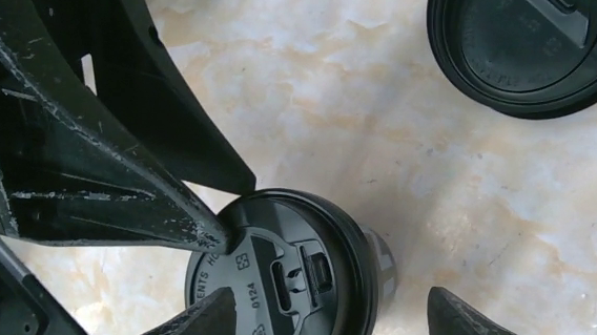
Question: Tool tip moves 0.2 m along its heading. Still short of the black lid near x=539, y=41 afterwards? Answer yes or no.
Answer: no

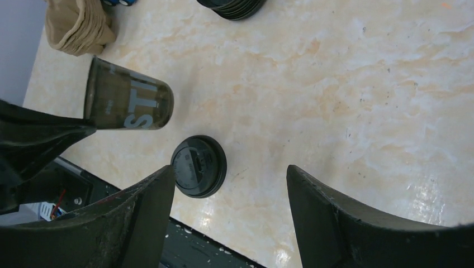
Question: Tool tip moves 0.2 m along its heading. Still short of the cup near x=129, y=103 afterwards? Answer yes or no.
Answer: no

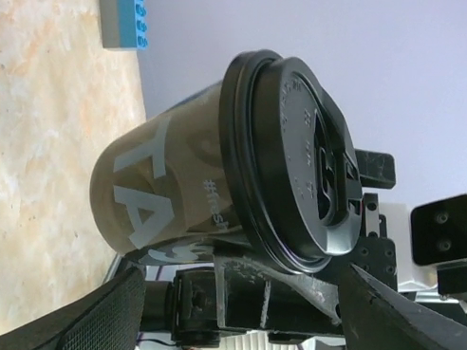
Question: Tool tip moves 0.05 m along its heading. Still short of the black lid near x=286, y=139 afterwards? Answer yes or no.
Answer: no

